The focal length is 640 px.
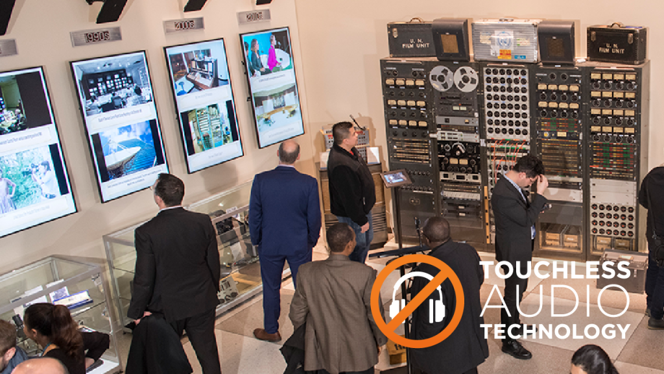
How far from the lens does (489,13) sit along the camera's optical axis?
6367mm

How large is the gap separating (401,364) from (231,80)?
10.7 feet

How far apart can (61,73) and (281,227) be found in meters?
2.12

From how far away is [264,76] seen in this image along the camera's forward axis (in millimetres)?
6770

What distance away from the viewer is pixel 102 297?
4.82 metres

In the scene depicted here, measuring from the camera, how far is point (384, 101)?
22.0 feet

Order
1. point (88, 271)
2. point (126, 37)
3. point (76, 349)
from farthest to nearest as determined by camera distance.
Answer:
1. point (126, 37)
2. point (88, 271)
3. point (76, 349)

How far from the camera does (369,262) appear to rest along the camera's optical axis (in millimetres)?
6746

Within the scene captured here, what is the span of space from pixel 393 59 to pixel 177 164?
2400mm

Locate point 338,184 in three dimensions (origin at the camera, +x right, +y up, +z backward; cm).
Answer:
(5, 2, -540)

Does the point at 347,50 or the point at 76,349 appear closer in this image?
the point at 76,349

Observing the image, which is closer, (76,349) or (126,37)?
(76,349)

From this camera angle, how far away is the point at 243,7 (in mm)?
6648

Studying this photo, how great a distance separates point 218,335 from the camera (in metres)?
5.53

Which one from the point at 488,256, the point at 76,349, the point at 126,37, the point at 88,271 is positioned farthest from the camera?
the point at 488,256

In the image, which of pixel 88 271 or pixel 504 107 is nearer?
pixel 88 271

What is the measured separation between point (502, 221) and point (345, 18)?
11.8ft

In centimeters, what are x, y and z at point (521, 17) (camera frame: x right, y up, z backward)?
(182, 164, -622)

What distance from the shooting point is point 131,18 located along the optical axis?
5.52 metres

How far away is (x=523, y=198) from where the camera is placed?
447 centimetres

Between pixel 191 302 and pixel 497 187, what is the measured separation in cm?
220

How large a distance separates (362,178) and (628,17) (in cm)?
278

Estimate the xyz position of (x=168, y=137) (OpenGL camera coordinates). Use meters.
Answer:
(-1.50, 0.45, -5.94)
